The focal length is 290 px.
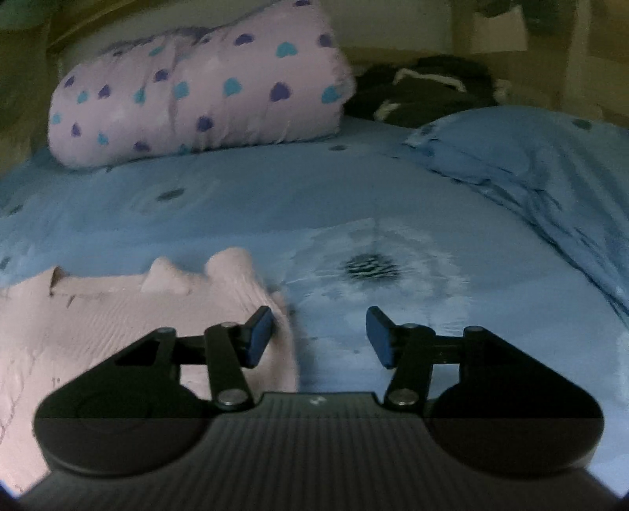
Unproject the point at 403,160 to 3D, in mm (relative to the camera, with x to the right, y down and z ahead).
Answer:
(160, -152, 521)

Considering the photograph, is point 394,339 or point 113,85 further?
point 113,85

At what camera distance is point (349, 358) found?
7.09 inches

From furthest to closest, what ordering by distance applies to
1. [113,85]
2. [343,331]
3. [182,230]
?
1. [113,85]
2. [182,230]
3. [343,331]

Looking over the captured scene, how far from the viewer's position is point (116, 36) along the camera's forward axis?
0.82 metres

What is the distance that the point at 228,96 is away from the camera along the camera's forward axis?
21.07 inches

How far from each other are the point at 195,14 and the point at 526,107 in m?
1.19

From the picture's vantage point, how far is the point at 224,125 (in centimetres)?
57.6

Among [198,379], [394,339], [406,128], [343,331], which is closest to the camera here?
[394,339]

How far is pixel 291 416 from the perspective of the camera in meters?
0.05

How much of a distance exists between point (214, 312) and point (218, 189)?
1.037ft

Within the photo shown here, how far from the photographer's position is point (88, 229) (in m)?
0.36

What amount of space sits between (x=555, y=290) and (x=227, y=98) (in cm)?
63.3

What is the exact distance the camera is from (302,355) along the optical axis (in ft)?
0.60

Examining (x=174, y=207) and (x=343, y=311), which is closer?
(x=343, y=311)

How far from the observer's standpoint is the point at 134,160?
631 mm

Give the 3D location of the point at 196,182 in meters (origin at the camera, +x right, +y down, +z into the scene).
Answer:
(-0.225, -0.109, 0.496)

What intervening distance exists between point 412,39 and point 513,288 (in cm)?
113.0

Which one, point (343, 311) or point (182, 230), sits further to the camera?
point (182, 230)

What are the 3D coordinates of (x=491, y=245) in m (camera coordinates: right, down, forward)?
(0.183, 0.004, 0.272)

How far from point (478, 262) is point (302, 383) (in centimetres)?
19.6

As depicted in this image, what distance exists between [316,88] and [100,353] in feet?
1.88

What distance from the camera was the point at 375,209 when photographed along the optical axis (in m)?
0.35
